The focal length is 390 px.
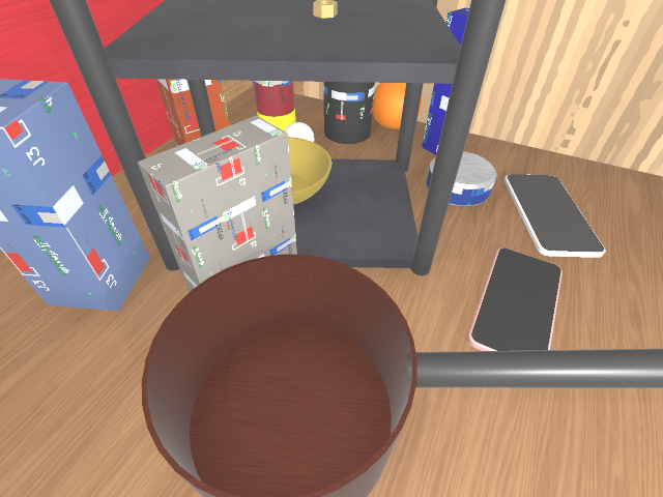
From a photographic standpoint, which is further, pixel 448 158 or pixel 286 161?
pixel 448 158

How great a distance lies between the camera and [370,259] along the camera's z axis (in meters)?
0.42

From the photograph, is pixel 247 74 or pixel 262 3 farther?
pixel 262 3

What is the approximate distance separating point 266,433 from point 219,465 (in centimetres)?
3.9

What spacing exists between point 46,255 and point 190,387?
16.9 cm

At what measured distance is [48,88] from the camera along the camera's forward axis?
287mm

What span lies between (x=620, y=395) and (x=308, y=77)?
361 millimetres

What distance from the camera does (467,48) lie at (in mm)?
260

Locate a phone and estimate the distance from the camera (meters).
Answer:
[552, 216], 0.477 meters

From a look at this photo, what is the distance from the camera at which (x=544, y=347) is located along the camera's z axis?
1.144 feet

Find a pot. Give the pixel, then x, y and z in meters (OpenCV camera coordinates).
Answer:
(318, 379), at (-0.011, 0.111, 0.330)

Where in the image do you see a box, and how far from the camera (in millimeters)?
(62, 202), 299 millimeters

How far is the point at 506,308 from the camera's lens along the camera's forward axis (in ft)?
1.24

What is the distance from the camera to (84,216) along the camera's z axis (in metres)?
0.32

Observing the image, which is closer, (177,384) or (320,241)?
(177,384)

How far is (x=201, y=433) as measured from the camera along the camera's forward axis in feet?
0.98

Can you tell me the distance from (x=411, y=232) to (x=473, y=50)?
0.22 m

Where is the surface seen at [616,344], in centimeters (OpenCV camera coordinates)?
(26.5, 8.9, 36.1)

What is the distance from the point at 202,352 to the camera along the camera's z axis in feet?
1.03

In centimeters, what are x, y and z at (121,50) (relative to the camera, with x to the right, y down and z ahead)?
(-15.5, -14.7, 28.8)
